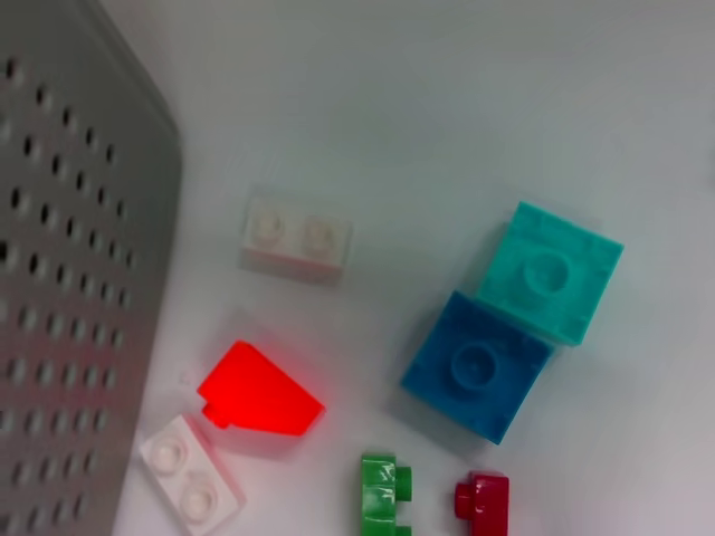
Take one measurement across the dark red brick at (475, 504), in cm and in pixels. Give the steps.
Physical size: about 1.5 cm
Opposite edges: (454, 504), (508, 504)
Apparent size = 508 - 454 = 54 px
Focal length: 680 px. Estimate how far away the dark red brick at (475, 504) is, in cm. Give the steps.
Depth = focal length * physical size / apparent size = 680 * 1.5 / 54 = 18.9 cm
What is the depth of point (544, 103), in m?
0.216
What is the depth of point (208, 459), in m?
0.195
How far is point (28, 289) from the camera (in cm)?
13.3
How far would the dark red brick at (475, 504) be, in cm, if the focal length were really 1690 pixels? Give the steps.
Depth = focal length * physical size / apparent size = 1690 * 1.5 / 54 = 46.9 cm
